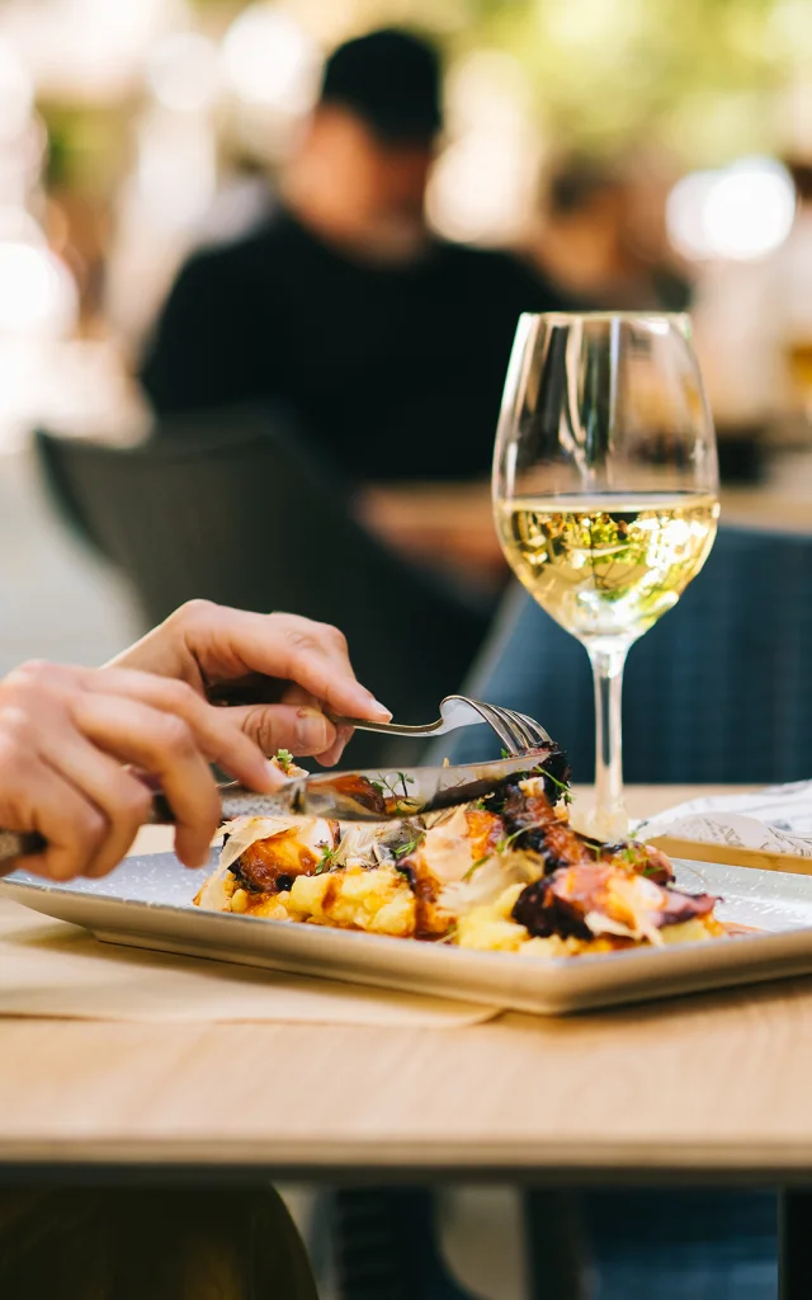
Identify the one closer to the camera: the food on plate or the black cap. The food on plate
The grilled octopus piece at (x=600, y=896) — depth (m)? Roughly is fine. 1.1 m
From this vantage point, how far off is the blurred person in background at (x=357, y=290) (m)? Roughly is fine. 3.8 m
